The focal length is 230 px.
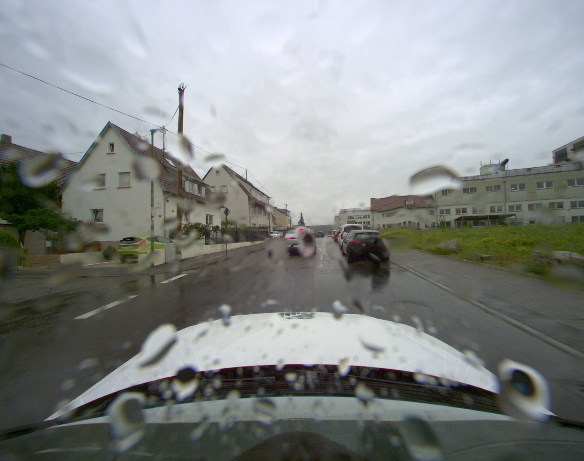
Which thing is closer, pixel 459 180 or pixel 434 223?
pixel 434 223

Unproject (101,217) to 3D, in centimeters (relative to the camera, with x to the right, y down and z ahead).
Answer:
(-1458, -103, 1746)

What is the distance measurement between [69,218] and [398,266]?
23.3m

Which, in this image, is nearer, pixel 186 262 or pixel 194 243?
pixel 186 262

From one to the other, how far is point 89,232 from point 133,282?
9.65m

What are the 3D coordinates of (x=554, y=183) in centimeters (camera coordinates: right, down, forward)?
(5823, -1028, 5025)

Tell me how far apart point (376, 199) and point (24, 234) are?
225ft

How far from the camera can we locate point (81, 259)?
51.1 feet

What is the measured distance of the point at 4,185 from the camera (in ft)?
51.1

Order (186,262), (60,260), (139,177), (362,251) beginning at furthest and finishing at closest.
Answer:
1. (139,177)
2. (60,260)
3. (186,262)
4. (362,251)

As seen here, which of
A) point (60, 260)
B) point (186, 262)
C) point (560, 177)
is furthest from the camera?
point (560, 177)

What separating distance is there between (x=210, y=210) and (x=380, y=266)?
19691 mm

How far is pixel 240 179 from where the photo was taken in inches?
1455

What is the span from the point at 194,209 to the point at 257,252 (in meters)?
8.21

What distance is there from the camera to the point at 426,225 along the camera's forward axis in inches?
2326

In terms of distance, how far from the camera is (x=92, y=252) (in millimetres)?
16282

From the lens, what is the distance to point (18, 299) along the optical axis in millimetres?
6021

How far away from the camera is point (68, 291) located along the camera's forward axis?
6.68 m

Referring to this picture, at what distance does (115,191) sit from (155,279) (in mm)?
11141

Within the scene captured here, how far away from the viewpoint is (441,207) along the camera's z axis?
5781cm

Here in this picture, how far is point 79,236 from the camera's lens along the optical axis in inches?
696

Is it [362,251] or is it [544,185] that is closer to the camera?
[362,251]

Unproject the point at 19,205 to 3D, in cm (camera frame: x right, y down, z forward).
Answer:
(-1919, -171, 1602)
